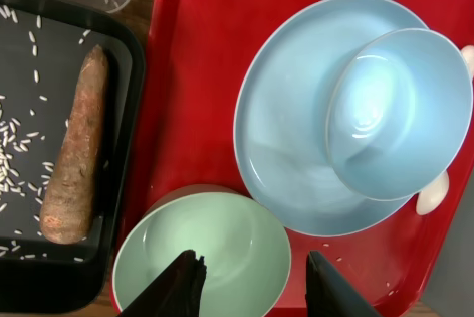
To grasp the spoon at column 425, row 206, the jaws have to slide right.
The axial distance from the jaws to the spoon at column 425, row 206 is 18.6 cm.
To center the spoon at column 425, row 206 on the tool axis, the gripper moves 16.4 cm right and 11.2 cm down.
